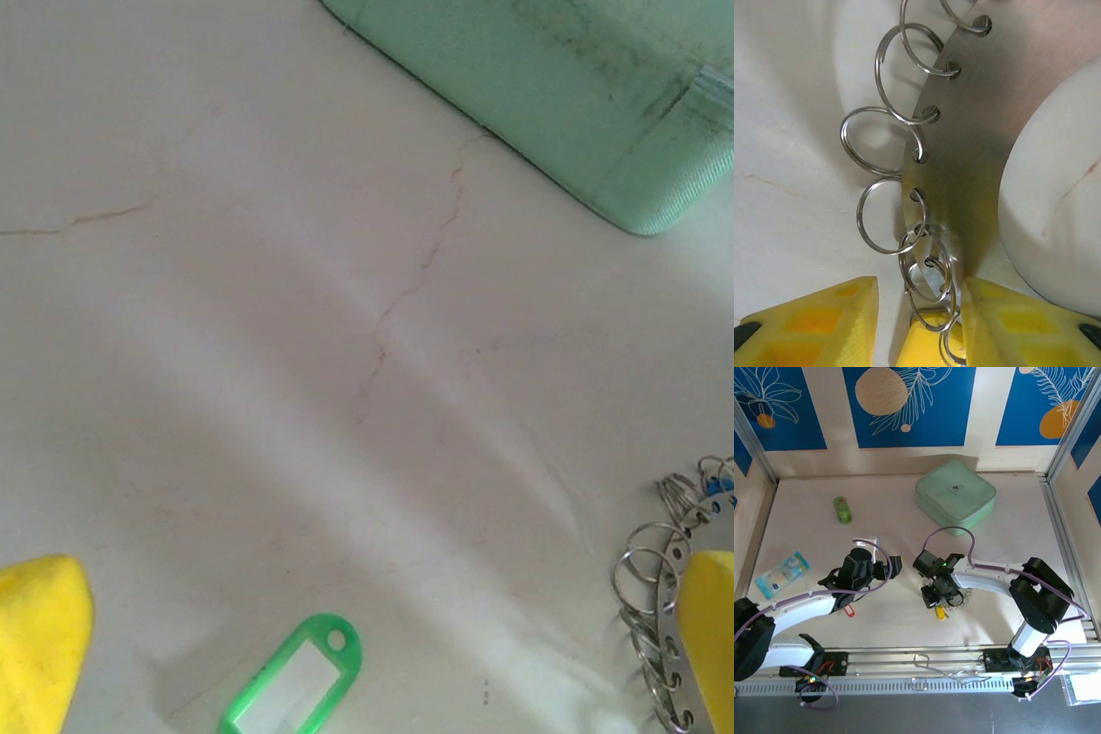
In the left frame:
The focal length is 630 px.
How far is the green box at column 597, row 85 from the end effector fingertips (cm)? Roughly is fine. 27 cm
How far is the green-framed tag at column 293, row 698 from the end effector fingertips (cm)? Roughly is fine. 10 cm
